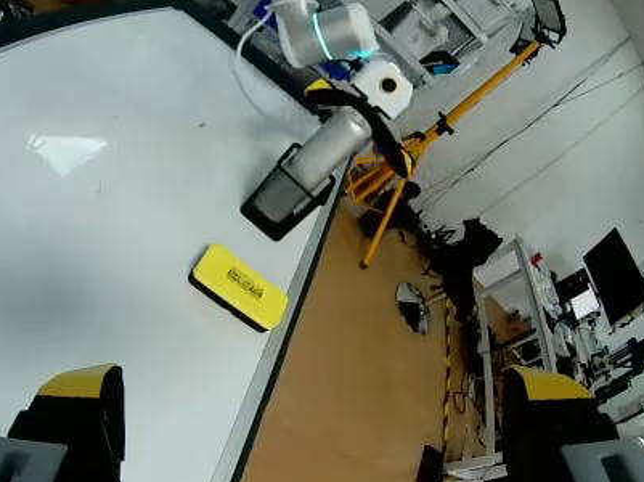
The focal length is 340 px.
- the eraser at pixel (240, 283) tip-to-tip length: 11.4 cm
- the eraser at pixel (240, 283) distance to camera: 35.8 cm
